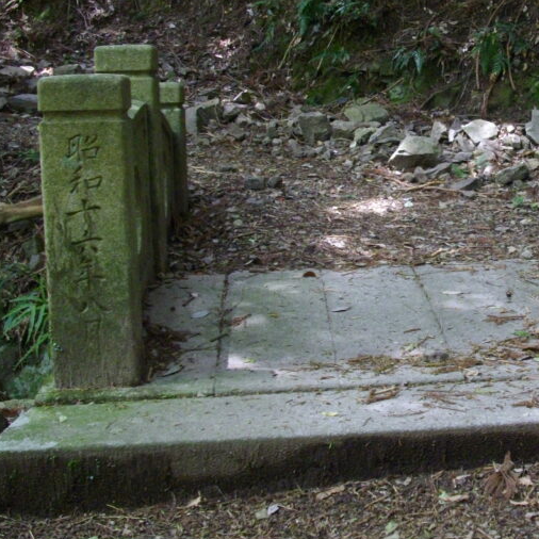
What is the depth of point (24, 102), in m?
8.718
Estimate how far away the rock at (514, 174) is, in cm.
675.8
